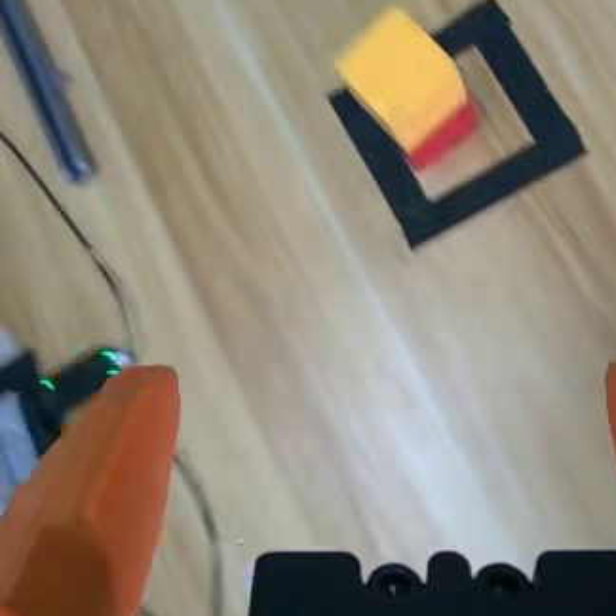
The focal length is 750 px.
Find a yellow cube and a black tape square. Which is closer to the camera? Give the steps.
Yellow cube: pixel (396, 71), depth ≈ 32.2 cm
Black tape square: pixel (485, 29), depth ≈ 39.7 cm
Compare the depths: 32.2 < 39.7
Closer to the camera: yellow cube
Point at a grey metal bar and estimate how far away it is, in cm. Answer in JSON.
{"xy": [42, 77], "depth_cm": 44.5}
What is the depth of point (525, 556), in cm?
37.1
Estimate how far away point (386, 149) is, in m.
0.41
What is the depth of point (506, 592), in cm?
7.8
